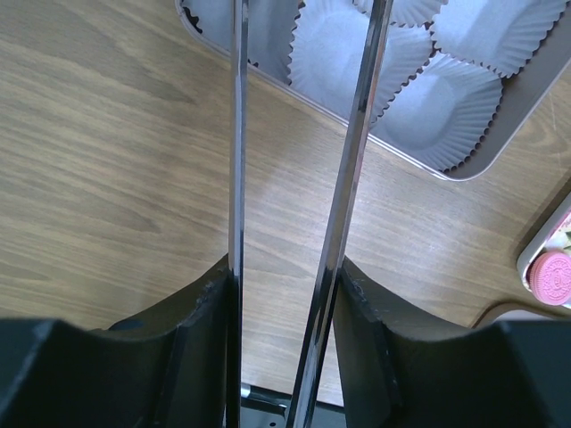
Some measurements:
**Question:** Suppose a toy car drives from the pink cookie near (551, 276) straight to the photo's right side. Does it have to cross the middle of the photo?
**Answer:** No

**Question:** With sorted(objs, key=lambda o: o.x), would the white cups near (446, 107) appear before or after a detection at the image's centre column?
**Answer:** After

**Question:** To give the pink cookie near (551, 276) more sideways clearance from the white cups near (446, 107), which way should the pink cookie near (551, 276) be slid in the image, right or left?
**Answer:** Right

